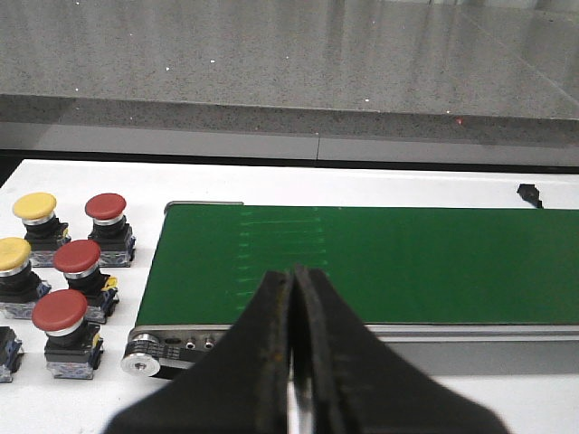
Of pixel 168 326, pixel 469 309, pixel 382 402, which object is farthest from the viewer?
pixel 469 309

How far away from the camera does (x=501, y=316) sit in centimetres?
36.4

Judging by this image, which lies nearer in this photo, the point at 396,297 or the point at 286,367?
the point at 286,367

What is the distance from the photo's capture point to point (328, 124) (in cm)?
60.9

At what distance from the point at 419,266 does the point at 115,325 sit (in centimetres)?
28.6

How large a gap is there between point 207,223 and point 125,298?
0.11 m

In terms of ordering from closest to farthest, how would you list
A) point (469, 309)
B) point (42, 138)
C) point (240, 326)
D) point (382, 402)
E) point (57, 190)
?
point (382, 402)
point (240, 326)
point (469, 309)
point (57, 190)
point (42, 138)

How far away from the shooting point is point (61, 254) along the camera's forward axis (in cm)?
38.2

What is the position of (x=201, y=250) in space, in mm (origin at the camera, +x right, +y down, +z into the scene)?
(-81, 49, 405)

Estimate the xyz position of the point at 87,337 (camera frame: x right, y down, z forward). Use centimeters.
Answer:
(-16.4, 11.3, 36.0)

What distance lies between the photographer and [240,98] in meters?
0.60

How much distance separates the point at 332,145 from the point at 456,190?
185 mm

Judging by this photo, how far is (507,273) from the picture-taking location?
0.40 m

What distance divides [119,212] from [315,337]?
393mm

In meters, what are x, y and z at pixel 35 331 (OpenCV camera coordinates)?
(-0.232, 0.122, 0.407)

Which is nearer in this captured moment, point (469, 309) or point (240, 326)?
point (240, 326)

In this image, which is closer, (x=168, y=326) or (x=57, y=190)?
(x=168, y=326)

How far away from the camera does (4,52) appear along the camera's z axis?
2.222 ft

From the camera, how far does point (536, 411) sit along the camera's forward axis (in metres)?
0.37

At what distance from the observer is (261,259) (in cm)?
39.9

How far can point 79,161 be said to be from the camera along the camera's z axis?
2.056 feet

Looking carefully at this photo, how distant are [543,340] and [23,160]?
66.5cm
